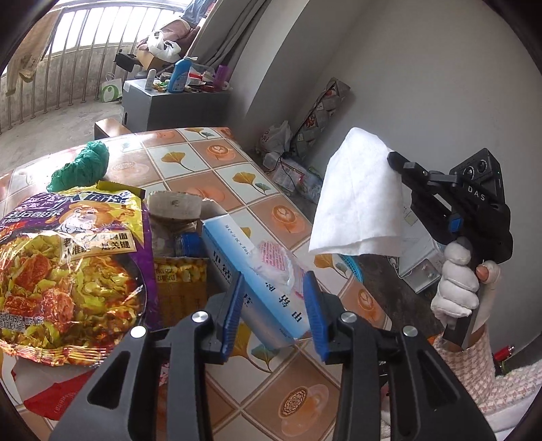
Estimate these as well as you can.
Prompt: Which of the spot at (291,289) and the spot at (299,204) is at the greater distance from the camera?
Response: the spot at (299,204)

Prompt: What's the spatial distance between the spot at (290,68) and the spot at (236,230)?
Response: about 1339 mm

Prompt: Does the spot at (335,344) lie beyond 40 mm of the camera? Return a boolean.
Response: true

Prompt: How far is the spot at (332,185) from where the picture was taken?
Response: about 207 mm

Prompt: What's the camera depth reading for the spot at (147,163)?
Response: about 292 mm

